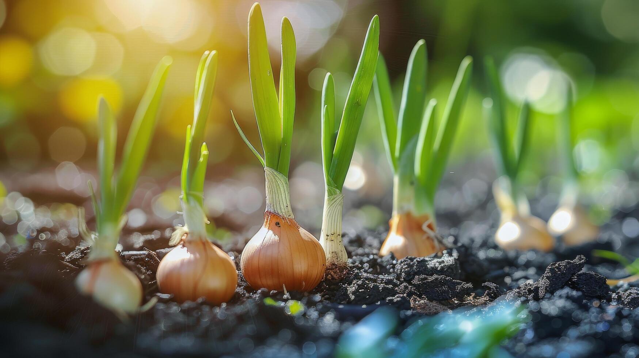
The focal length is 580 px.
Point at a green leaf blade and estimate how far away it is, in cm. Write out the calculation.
Location: (356, 104)
Endpoints: (337, 187), (377, 17)
Span in pixels = sqrt((377 - 337)^2 + (187 - 17)^2) = 175 px
Actual span ≈ 9.1 cm
Depth = focal length * actual span / span in pixels = 580 * 9.1 / 175 = 30.2 cm
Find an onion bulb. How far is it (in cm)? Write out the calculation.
Location: (282, 246)
Endpoints: (269, 168), (287, 289)
Span in pixels = sqrt((287 - 269)^2 + (289 - 168)^2) = 122 px
Actual span ≈ 5.9 cm
Depth = focal length * actual span / span in pixels = 580 * 5.9 / 122 = 28.0 cm
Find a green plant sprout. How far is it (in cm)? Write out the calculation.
Location: (117, 200)
Endpoints: (100, 304), (165, 56)
Span in pixels = sqrt((165 - 100)^2 + (304 - 56)^2) = 256 px
Actual span ≈ 10.5 cm
Depth = focal length * actual span / span in pixels = 580 * 10.5 / 256 = 23.8 cm
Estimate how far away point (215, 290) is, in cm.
25.5
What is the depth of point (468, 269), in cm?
33.6
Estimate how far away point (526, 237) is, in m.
0.39
